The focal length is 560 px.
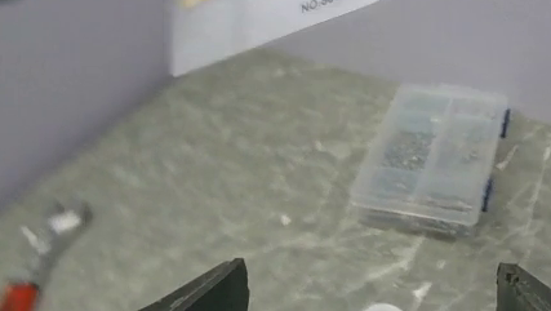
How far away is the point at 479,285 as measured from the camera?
0.502m

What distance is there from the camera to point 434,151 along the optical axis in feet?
1.963

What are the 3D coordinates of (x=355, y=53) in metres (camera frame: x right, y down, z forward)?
(0.114, -0.142, 0.792)

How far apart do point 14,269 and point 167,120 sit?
0.863 ft

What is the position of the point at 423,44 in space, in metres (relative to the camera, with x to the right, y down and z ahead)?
(0.188, -0.141, 0.701)

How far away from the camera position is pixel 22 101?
0.764 metres

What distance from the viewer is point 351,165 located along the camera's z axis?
663 mm

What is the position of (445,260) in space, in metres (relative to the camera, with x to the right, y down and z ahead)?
(0.169, 0.104, 0.533)

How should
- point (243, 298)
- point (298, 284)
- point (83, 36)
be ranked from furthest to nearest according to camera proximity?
point (83, 36)
point (298, 284)
point (243, 298)

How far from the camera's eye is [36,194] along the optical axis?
739 millimetres

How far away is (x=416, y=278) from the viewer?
0.525 m

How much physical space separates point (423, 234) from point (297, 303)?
0.149m

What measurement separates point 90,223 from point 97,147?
139mm

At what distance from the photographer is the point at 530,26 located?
0.583 meters

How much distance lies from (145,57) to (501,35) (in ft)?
1.690

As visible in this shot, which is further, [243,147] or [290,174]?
[243,147]

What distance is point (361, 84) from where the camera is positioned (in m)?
0.779

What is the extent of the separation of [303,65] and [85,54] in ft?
0.945

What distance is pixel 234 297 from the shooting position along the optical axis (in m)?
0.139

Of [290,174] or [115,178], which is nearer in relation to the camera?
[290,174]

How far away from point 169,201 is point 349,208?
210mm

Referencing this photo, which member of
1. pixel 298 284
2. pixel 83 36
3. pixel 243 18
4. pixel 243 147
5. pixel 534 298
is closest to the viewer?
pixel 534 298

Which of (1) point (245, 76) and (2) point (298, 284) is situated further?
(1) point (245, 76)
